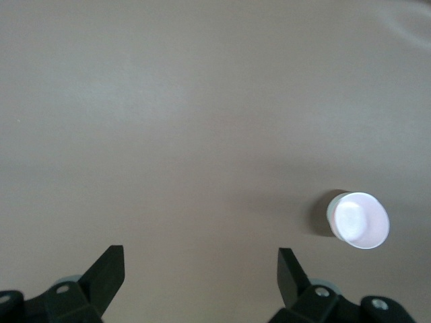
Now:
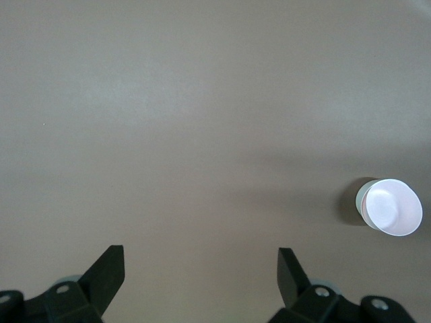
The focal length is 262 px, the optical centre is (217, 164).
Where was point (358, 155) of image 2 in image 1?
[331, 167]
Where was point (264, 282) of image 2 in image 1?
[234, 288]
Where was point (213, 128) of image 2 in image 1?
[189, 133]
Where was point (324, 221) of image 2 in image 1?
[295, 230]
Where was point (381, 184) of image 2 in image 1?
[352, 197]
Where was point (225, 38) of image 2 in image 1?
[205, 45]
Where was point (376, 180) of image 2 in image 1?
[347, 192]
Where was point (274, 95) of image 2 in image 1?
[251, 104]
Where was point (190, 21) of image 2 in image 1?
[171, 27]
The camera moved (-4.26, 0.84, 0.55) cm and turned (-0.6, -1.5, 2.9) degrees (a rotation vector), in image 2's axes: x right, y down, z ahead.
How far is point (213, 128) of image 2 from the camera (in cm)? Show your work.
In image 1: (189, 133)
Lens distortion: small
Without the rotation = (189, 133) rotated by (0.6, 1.5, -2.9) degrees = (194, 132)
Shift in x = 194 - 213 = -19 px
Pixels from centre = 194 - 217 = -23 px
Depth = (focal length * move right - pixels from centre * move ahead) / shift = (262 * (-4.26) - (-23) * 0.55) / (-19) = (-1116.12 - (-12.65)) / (-19) = -1103.47 / (-19) = 58.1 cm
